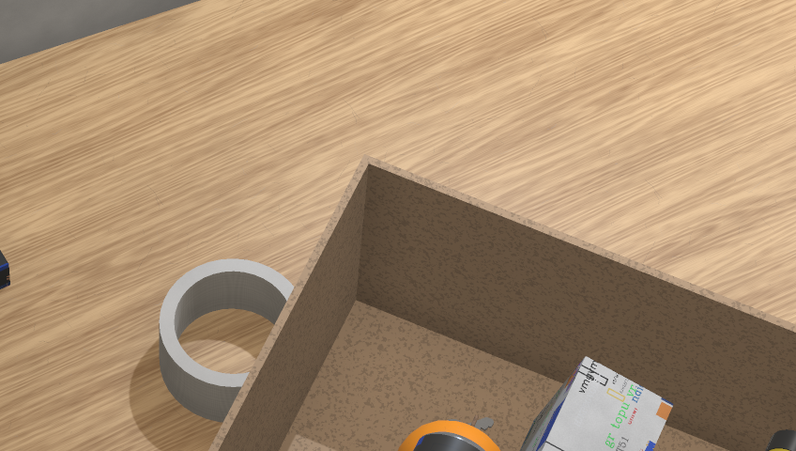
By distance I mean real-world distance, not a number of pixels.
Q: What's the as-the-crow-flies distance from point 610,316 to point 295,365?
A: approx. 0.7 ft
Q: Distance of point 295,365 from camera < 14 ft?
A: yes
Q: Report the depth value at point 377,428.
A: approx. 7.4 ft
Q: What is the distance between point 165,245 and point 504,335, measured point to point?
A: approx. 0.8 ft
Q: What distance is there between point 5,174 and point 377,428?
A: approx. 1.0 ft
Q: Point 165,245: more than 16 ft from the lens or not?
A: no
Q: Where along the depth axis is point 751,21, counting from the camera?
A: approx. 8.0 ft
